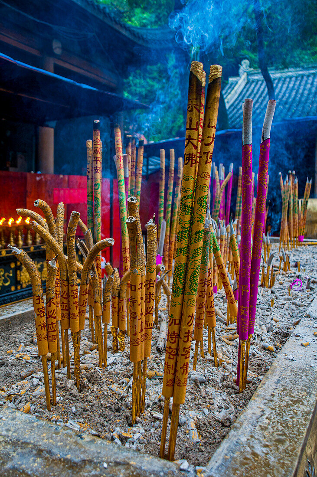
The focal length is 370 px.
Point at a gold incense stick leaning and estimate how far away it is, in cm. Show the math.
Pixel: (194, 251)
Edge pixels: (171, 459), (217, 65)
Size in pixels = √((217 - 171)² + (459 - 65)²) = 397 px
Actual size ≈ 55.9 cm
Distance from the camera = focal length × actual size / size in pixels = 370 × 55.9 / 397 = 52.1 cm
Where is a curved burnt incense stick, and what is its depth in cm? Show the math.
Pixel: (37, 313)
Edge pixels: (23, 250), (49, 409)
Size in pixels = √((49 - 23)² + (409 - 250)²) = 161 px
Actual size ≈ 27.3 cm
Distance from the camera = focal length × actual size / size in pixels = 370 × 27.3 / 161 = 62.7 cm
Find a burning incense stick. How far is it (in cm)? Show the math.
Pixel: (182, 239)
Edge pixels: (162, 456), (197, 61)
Size in pixels = √((197 - 162)² + (456 - 61)²) = 397 px
Actual size ≈ 56.0 cm
Distance from the camera = focal length × actual size / size in pixels = 370 × 56.0 / 397 = 52.2 cm
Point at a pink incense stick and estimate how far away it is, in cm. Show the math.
Pixel: (246, 232)
Edge pixels: (239, 382), (248, 98)
Size in pixels = √((248 - 239)² + (382 - 98)²) = 284 px
Actual size ≈ 51.3 cm
Distance from the camera = focal length × actual size / size in pixels = 370 × 51.3 / 284 = 66.8 cm
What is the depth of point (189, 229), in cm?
52.1
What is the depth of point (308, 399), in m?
0.64
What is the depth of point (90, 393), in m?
0.71
